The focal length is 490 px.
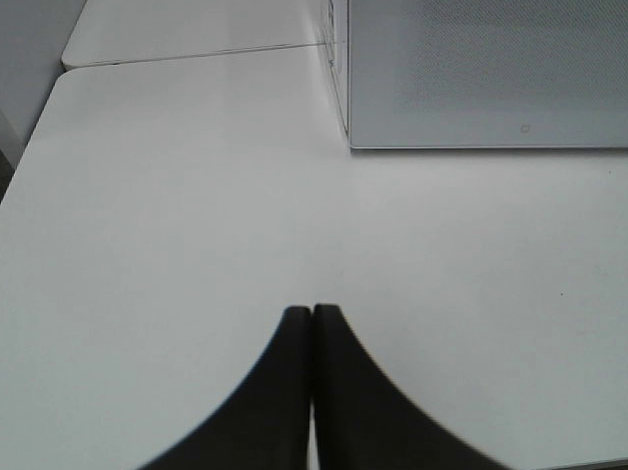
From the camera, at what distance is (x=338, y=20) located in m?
0.47

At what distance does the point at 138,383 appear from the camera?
0.38 m

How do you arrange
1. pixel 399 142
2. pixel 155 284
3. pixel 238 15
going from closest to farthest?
pixel 155 284, pixel 399 142, pixel 238 15

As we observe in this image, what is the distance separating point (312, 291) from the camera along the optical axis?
42.0 cm

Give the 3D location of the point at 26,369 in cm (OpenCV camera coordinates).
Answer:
(-22.2, 10.4, 38.9)

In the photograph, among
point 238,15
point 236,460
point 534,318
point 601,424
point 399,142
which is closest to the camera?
point 236,460

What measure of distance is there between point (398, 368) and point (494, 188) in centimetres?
21.5

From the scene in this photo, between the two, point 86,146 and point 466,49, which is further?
point 86,146

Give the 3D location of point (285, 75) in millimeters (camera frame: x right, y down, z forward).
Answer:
(-37, -207, 630)

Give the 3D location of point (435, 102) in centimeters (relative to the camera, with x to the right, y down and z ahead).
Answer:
(11.8, -12.9, 47.6)

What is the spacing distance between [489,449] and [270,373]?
0.989ft

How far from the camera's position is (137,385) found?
0.38 metres

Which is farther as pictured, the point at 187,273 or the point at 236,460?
the point at 187,273

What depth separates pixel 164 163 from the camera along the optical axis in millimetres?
534

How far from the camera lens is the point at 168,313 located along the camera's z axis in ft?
1.36

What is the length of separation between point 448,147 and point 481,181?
0.181 ft

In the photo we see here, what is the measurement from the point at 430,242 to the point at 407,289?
0.06 meters

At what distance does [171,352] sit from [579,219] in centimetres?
37.4

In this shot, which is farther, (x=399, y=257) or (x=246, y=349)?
(x=399, y=257)

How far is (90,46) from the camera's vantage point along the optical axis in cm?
70.2

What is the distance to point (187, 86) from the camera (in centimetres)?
62.6

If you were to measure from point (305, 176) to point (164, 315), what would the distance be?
0.648 ft

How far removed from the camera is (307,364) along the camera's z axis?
0.09 metres
